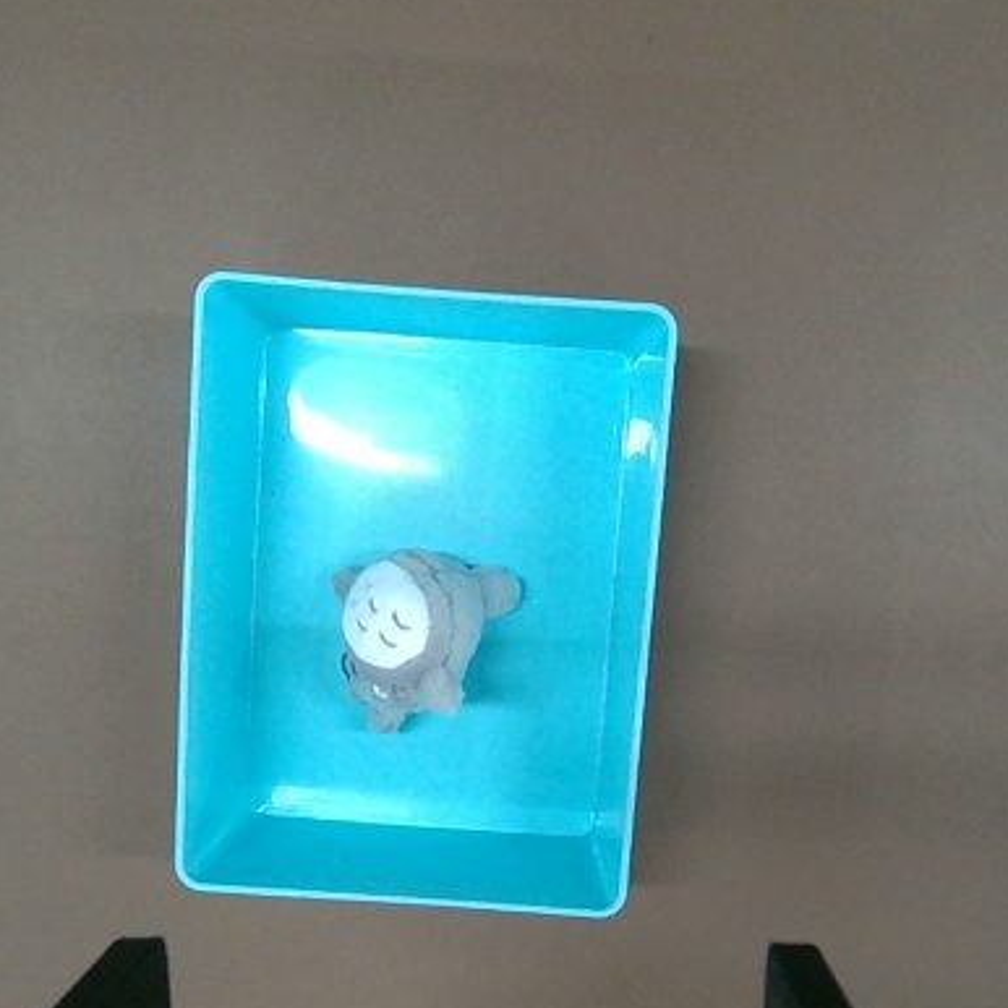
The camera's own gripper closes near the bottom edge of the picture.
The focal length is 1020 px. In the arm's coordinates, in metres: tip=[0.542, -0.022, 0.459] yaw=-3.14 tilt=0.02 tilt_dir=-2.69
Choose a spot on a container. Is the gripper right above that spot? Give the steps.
Container: pixel (191, 586)
Spot straight below the gripper: (504, 659)
Offset right in the picture ≈ -0.161 m
Offset up in the picture ≈ 0.052 m
Picture right, in the arm's axes = (cos(yaw), sin(yaw)) = (cos(-3.14), sin(-3.14)) = (-1.000, -0.002)
Picture up, in the arm's axes = (-sin(yaw), cos(yaw)) = (0.002, -1.000)
Move = offset right × picture right + offset up × picture up = -0.161 × (-1.000, -0.002) + 0.052 × (0.002, -1.000) = (0.161, -0.052) m
New position = tip + move = (0.542, -0.022) + (0.161, -0.052) = (0.703, -0.074) m
Distance to move = √(0.161² + (-0.052)²) = 0.169 m
Lined up (within 0.02 m)? 0.169 ≥ 0.02, so no
